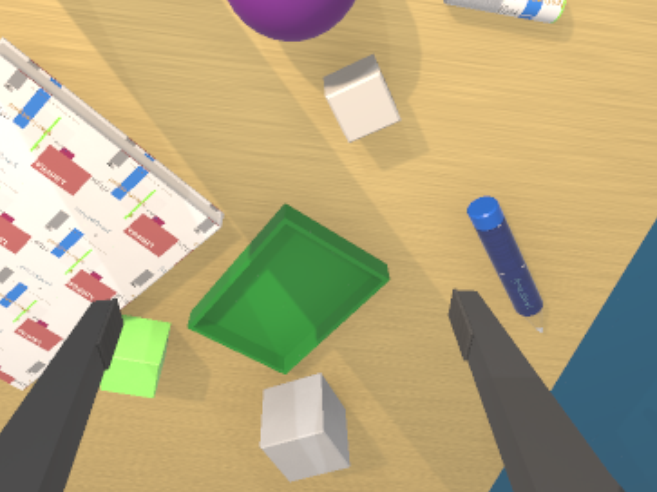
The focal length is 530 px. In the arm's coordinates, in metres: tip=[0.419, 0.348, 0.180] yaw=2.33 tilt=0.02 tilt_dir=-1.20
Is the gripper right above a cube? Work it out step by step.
Cube: at (361, 98)
Spot straight below the gripper: (292, 94)
Offset right in the picture: about 0.032 m
Offset up in the picture: about 0.007 m
Picture right, in the arm's axes = (cos(yaw), sin(yaw)) = (cos(2.33), sin(2.33)) = (-0.688, 0.725)
Picture up, in the arm's axes = (-sin(yaw), cos(yaw)) = (-0.725, -0.688)
Move = offset right * picture right + offset up * picture up = 0.032 * (-0.688, 0.725) + 0.007 * (-0.725, -0.688) = (-0.027, 0.018) m
Target = tip + move = (0.419, 0.348) + (-0.027, 0.018) = (0.392, 0.366) m
Length of the move = sqrt((-0.027)^2 + 0.018^2) = 0.032 m
Lined up (within 0.02 m)? 0.032 >= 0.02, so no
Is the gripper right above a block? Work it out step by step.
Block: at (138, 357)
Spot straight below the gripper: (292, 94)
Offset right in the picture: about -0.097 m
Offset up in the picture: about -0.159 m
Picture right, in the arm's axes = (cos(yaw), sin(yaw)) = (cos(2.33), sin(2.33)) = (-0.688, 0.725)
Picture up, in the arm's axes = (-sin(yaw), cos(yaw)) = (-0.725, -0.688)
Move = offset right * picture right + offset up * picture up = -0.097 * (-0.688, 0.725) + (-0.159) * (-0.725, -0.688) = (0.182, 0.039) m
Target = tip + move = (0.419, 0.348) + (0.182, 0.039) = (0.601, 0.387) m
Length of the move = sqrt(0.182^2 + 0.039^2) = 0.186 m
Lined up (within 0.02 m)? 0.186 >= 0.02, so no
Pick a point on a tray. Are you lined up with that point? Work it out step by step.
Tray: at (288, 292)
Spot straight below the gripper: (292, 94)
Offset right in the picture: about -0.005 m
Offset up in the picture: about -0.133 m
Picture right, in the arm's axes = (cos(yaw), sin(yaw)) = (cos(2.33), sin(2.33)) = (-0.688, 0.725)
Picture up, in the arm's axes = (-sin(yaw), cos(yaw)) = (-0.725, -0.688)
Move = offset right * picture right + offset up * picture up = -0.005 * (-0.688, 0.725) + (-0.133) * (-0.725, -0.688) = (0.100, 0.088) m
Target = tip + move = (0.419, 0.348) + (0.100, 0.088) = (0.519, 0.436) m
Length of the move = sqrt(0.100^2 + 0.088^2) = 0.133 m
Lined up (within 0.02 m)? 0.133 >= 0.02, so no
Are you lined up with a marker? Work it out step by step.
Marker: at (507, 257)
Spot straight below the gripper: (292, 94)
Offset right in the picture: about 0.120 m
Offset up in the picture: about -0.094 m
Picture right, in the arm's axes = (cos(yaw), sin(yaw)) = (cos(2.33), sin(2.33)) = (-0.688, 0.725)
Picture up, in the arm's axes = (-sin(yaw), cos(yaw)) = (-0.725, -0.688)
Move = offset right * picture right + offset up * picture up = 0.120 * (-0.688, 0.725) + (-0.094) * (-0.725, -0.688) = (-0.014, 0.152) m
Target = tip + move = (0.419, 0.348) + (-0.014, 0.152) = (0.405, 0.500) m
Length of the move = sqrt((-0.014)^2 + 0.152^2) = 0.153 m
Lined up (within 0.02 m)? 0.153 >= 0.02, so no
